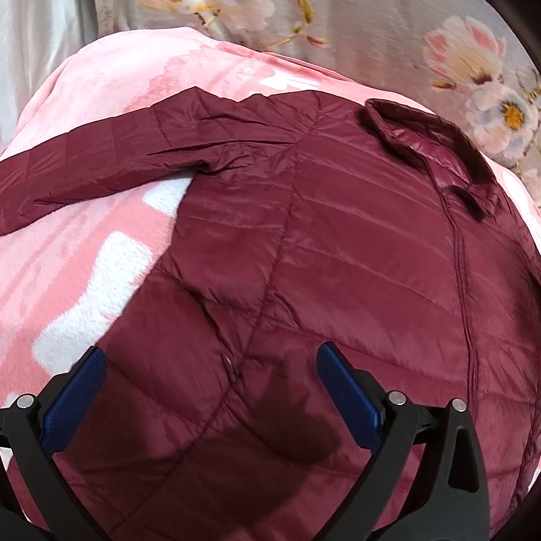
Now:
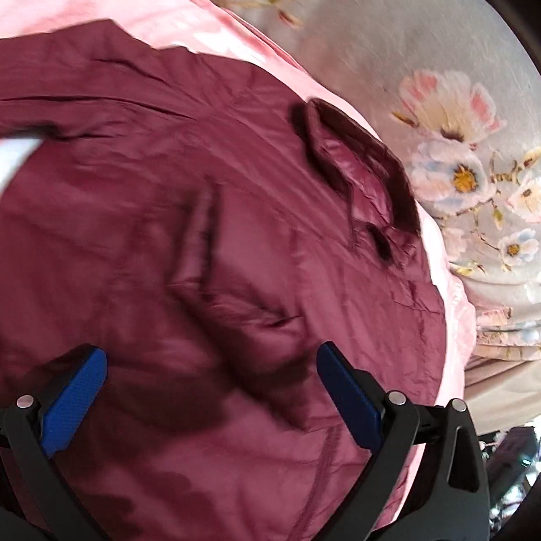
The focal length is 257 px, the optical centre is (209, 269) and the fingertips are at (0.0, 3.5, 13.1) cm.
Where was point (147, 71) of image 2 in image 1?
[244, 118]
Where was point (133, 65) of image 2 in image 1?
[232, 116]
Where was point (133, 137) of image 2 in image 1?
[259, 163]
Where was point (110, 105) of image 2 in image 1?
[233, 146]
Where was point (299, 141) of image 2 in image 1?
[373, 138]
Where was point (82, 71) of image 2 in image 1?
[197, 128]
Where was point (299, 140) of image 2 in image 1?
[373, 137]
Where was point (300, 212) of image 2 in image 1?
[394, 188]
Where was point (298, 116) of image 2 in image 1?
[364, 119]
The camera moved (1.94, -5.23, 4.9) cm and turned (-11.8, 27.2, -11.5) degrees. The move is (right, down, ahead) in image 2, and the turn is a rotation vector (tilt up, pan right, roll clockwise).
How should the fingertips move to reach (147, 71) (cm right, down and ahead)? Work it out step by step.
In image 1: (244, 118)
Lens distortion: too large to triangulate
Depth by eye ≈ 16.9 cm
Right of the camera ≈ -5.4 cm
Down from the camera ≈ -17.2 cm
Offset = (right, down, depth) − fingertips = (-5.4, -17.2, 16.9) − (0.0, 3.5, 13.1) = (-5.4, -20.7, 3.8) cm
Between the fingers? no
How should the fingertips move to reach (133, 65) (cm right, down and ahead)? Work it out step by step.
In image 1: (232, 116)
Lens distortion: too large to triangulate
Depth by eye ≈ 16.3 cm
Right of the camera ≈ -6.6 cm
Down from the camera ≈ -17.6 cm
Offset = (right, down, depth) − fingertips = (-6.6, -17.6, 16.3) − (0.0, 3.5, 13.1) = (-6.6, -21.1, 3.2) cm
Between the fingers? no
